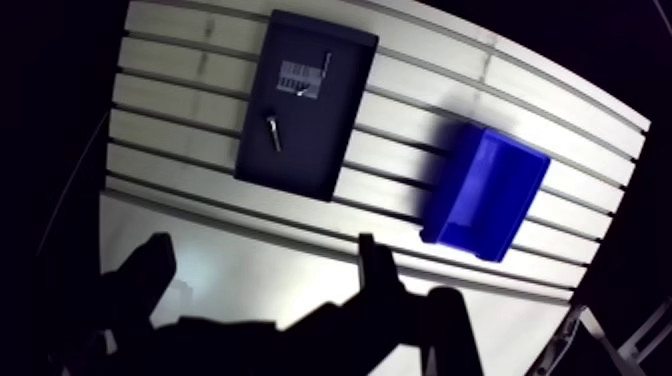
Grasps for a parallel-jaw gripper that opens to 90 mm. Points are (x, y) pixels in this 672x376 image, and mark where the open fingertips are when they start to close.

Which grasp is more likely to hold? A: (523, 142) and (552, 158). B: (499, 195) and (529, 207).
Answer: B

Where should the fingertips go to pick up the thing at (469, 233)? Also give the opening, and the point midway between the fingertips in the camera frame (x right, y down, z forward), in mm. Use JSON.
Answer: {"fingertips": [[496, 150], [507, 123]], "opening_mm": 37, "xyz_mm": [207, -75, 430]}

